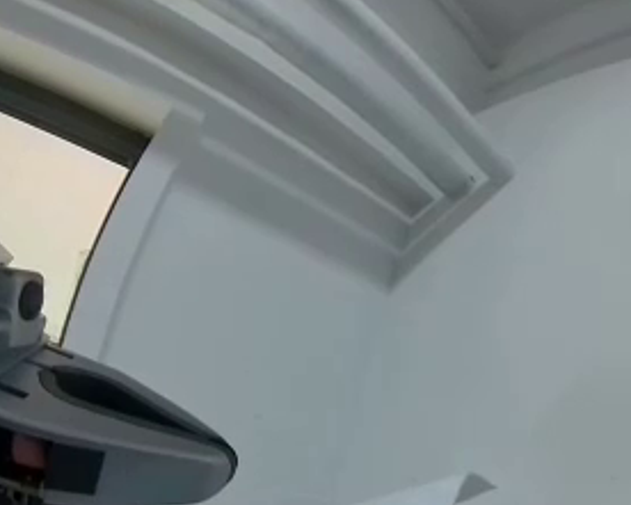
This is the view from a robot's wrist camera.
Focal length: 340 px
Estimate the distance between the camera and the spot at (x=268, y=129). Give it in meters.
1.40 meters
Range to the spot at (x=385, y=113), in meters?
1.29 meters
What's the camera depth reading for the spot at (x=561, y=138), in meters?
1.11 meters
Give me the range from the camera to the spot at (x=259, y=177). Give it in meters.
1.39 meters
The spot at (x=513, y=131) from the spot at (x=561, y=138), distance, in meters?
0.28 meters
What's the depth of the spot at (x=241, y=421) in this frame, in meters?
1.14 meters
